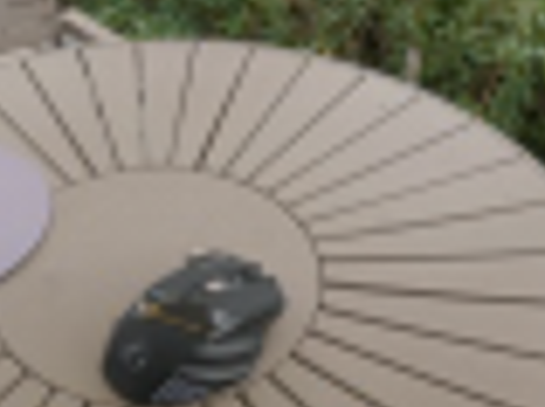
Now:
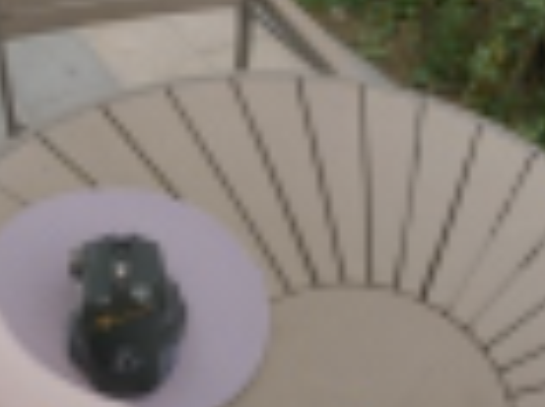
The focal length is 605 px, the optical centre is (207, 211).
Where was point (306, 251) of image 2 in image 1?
[86, 155]
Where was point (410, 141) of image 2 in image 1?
[182, 68]
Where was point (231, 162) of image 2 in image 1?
[19, 110]
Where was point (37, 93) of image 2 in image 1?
out of view
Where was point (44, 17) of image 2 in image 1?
out of view
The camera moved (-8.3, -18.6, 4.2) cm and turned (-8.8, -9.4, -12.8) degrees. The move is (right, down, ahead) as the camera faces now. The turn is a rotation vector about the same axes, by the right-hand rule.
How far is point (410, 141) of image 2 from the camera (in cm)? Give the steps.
Match in image 1: (182, 68)
Lens distortion: too large to triangulate
Depth by eye ≈ 61.1 cm
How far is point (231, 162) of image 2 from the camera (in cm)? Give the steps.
Match in image 1: (19, 110)
Lens distortion: too large to triangulate
Depth by eye ≈ 57.0 cm
